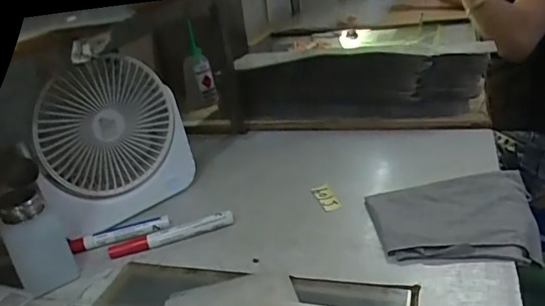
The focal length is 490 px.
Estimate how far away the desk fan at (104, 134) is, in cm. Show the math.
Endpoints: (79, 65), (132, 217)
True size ≈ 18.9 cm
Apparent size = √((132 − 79)² + (217 − 65)²) = 161 px
Distance from the camera = focal length × true size ÷ apparent size = 490 × 18.9 ÷ 161 = 57.5 cm
